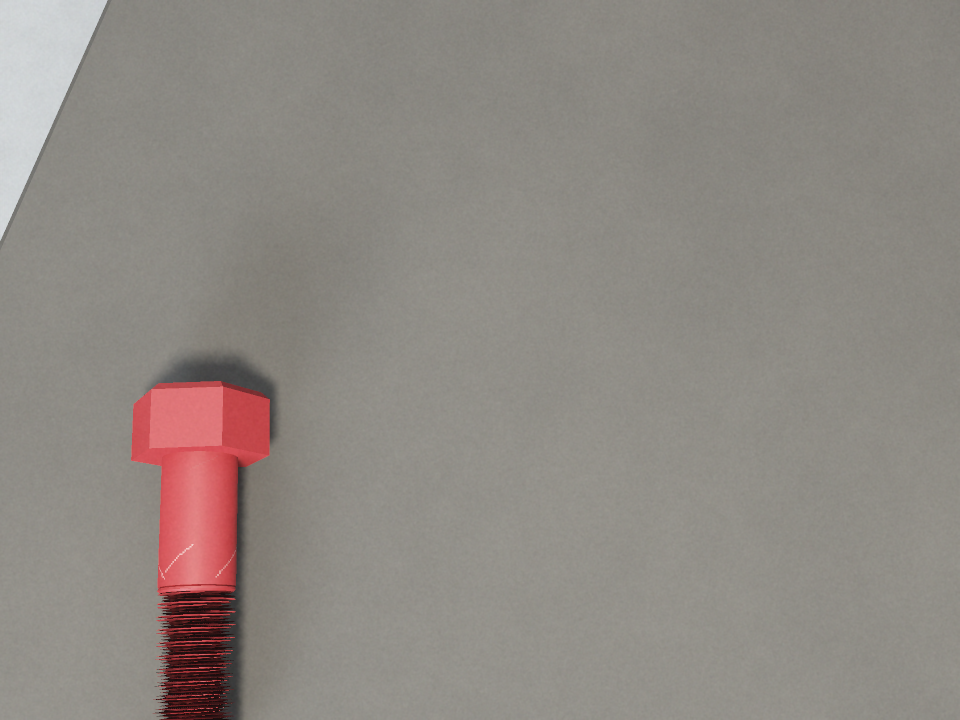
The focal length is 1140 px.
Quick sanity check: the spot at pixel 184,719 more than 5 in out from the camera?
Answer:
yes
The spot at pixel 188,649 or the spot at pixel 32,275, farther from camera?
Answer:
Between the spot at pixel 188,649 and the spot at pixel 32,275, the object deeper in the scene is the spot at pixel 32,275.
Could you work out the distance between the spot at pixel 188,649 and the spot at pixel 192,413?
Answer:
Between the spot at pixel 188,649 and the spot at pixel 192,413, the distance is 1.8 in.
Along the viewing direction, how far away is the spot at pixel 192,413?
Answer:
Along the camera's viewing axis, the spot at pixel 192,413 is 9.0 in out.
